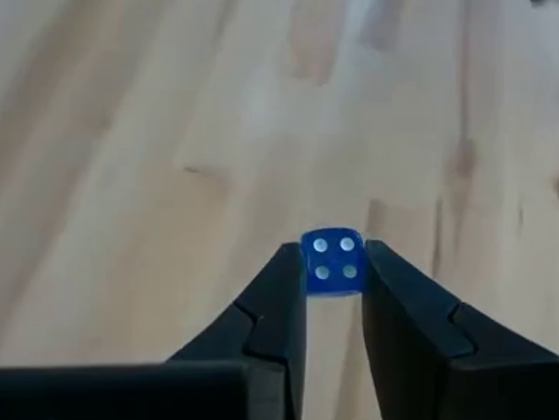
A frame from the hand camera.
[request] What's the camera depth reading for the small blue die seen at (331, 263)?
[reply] 10.5 cm
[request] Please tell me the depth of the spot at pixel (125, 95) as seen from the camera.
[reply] 32.5 cm
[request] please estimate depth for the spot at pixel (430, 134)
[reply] 32.9 cm
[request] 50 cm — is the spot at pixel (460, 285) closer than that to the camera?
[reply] yep
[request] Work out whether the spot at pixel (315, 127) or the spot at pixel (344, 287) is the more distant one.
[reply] the spot at pixel (315, 127)
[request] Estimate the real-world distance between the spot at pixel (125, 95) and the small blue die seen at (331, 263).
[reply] 26.6 cm
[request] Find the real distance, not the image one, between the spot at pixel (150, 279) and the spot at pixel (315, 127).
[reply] 14.7 cm
